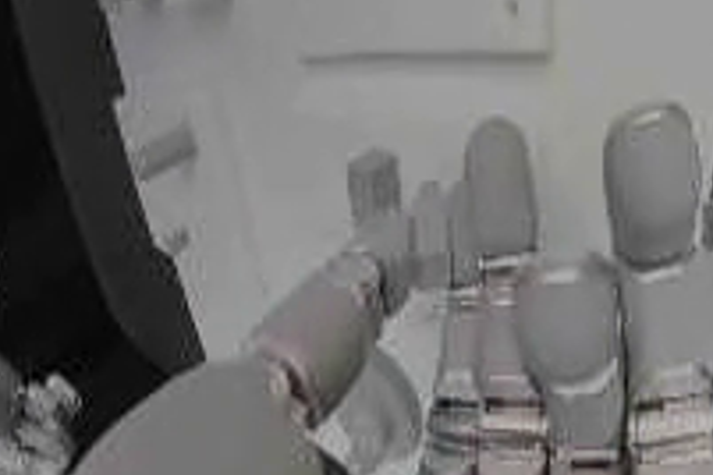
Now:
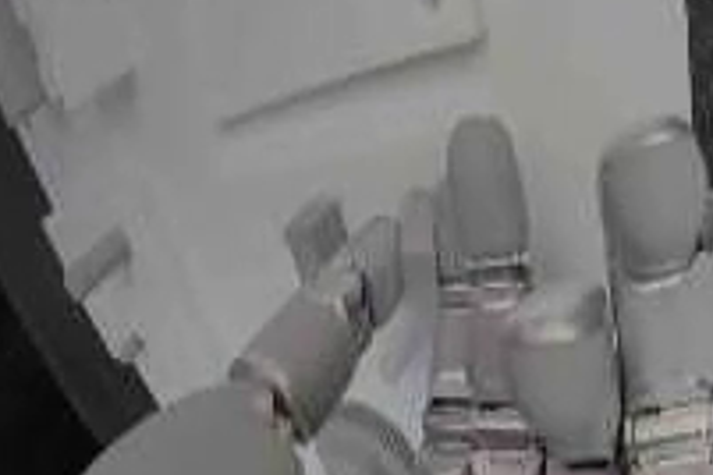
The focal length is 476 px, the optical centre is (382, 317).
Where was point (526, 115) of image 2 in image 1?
[576, 129]
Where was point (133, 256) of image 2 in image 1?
[197, 155]
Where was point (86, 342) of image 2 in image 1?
[131, 225]
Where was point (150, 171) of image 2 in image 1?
[230, 83]
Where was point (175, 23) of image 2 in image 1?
out of view
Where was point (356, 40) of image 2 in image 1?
[441, 21]
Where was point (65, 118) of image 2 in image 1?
[159, 13]
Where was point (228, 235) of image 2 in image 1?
[291, 160]
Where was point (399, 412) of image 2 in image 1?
[412, 366]
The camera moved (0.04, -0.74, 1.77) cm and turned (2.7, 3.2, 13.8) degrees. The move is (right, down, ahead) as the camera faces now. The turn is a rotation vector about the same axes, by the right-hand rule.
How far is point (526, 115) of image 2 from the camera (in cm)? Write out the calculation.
Same point in image 1: (576, 129)
Lens distortion: too large to triangulate
Depth ≈ 12.1 cm
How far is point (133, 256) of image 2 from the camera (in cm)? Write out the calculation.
Same point in image 1: (197, 155)
Lens distortion: too large to triangulate
Depth ≈ 24.2 cm
